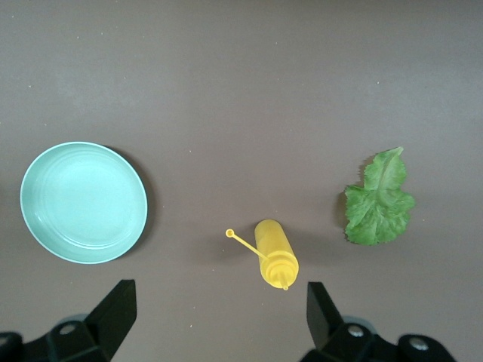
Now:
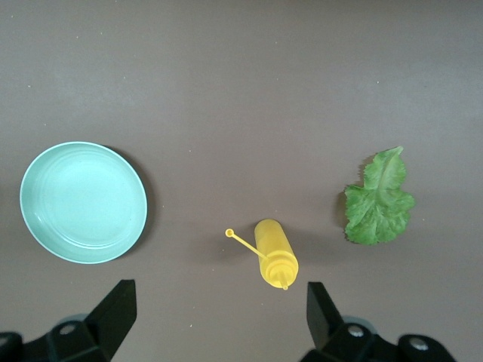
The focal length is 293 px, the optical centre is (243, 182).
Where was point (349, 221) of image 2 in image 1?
[349, 221]
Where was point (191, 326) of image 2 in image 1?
[191, 326]
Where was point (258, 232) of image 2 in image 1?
[258, 232]
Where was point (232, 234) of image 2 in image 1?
[232, 235]
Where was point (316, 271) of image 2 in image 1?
[316, 272]
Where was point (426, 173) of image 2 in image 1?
[426, 174]
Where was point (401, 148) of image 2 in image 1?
[401, 148]
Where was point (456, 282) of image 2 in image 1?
[456, 282]
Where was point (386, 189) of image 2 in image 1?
[386, 190]
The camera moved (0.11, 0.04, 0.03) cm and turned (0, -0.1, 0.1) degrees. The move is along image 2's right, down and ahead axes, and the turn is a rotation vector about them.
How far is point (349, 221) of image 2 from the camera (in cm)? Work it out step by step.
Same point in image 1: (349, 221)
Lens distortion: small
Without the rotation = (349, 221) rotated by (0, 0.1, -0.1) degrees = (350, 221)
Disparity in x = 350 − 349 = 1 px, too small to triangulate
Depth by eye ≈ 49.5 cm
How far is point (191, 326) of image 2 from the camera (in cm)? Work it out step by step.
Same point in image 1: (191, 326)
Lens distortion: small
Without the rotation = (191, 326) rotated by (0, 0.1, -0.1) degrees = (192, 326)
Disparity in x = 192 − 191 = 1 px, too small to triangulate
Depth by eye ≈ 52.3 cm
